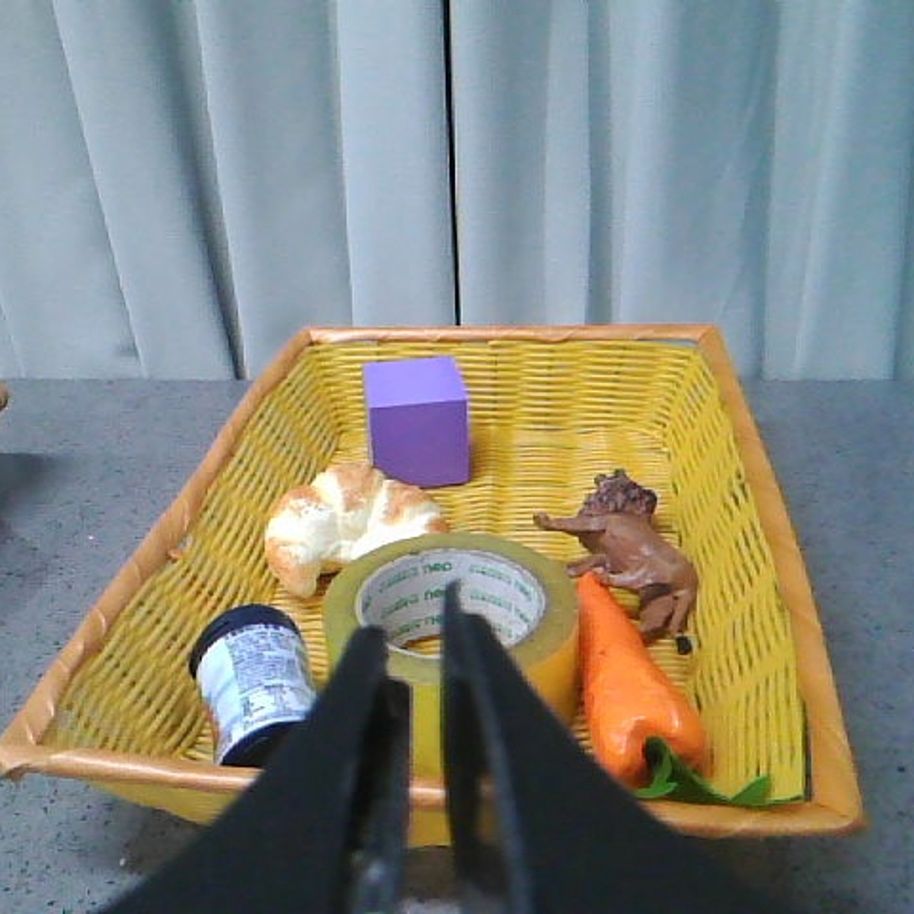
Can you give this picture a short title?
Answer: Basket of Assorted Objects
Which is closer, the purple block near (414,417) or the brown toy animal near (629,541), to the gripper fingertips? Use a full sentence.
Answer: From the fingertips, the nearer of the purple block near (414,417) and the brown toy animal near (629,541) is the brown toy animal.
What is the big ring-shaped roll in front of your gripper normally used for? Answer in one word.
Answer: Sealing
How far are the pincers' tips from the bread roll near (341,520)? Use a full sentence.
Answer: Distance from the claw tips to the bread roll near (341,520) is estimated at 38.2 cm.
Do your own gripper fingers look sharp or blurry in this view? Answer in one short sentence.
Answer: The gripper fingers look blurry.
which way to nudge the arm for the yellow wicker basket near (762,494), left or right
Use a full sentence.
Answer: For alignment with the yellow wicker basket near (762,494), the direction of travel is right.
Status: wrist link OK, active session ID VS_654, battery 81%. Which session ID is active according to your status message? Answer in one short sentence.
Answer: The active session ID is VS_654.
